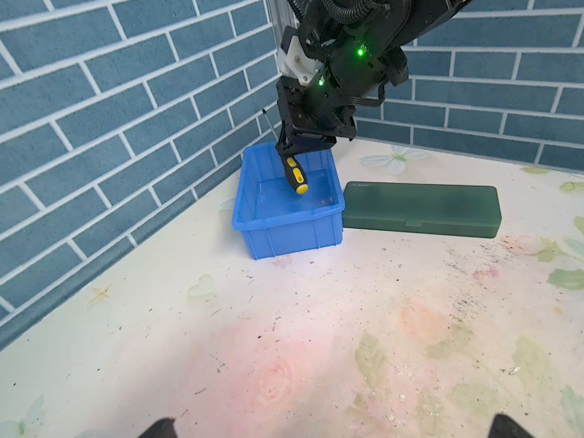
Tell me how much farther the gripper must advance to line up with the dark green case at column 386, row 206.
31.8 centimeters.
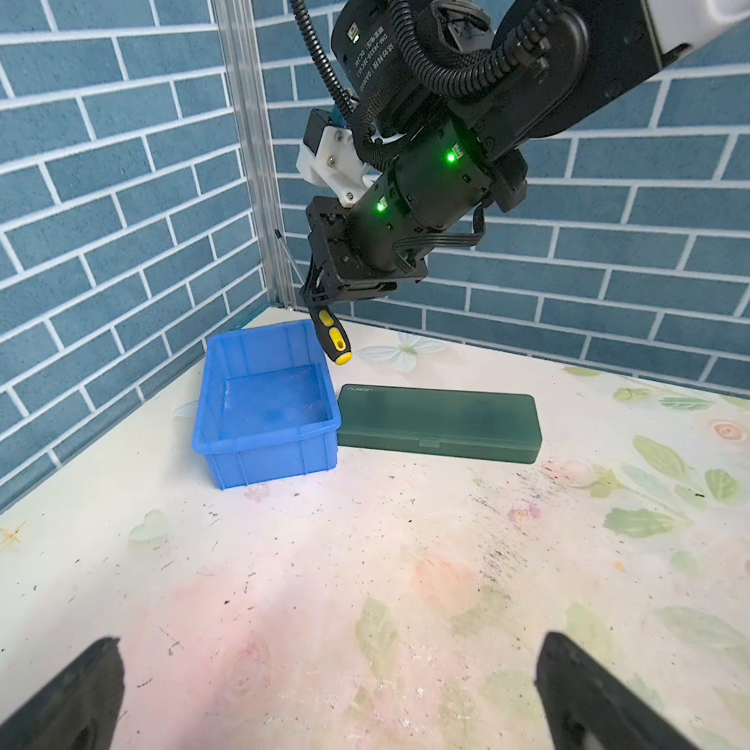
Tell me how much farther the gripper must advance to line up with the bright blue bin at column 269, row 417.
34.1 centimeters.
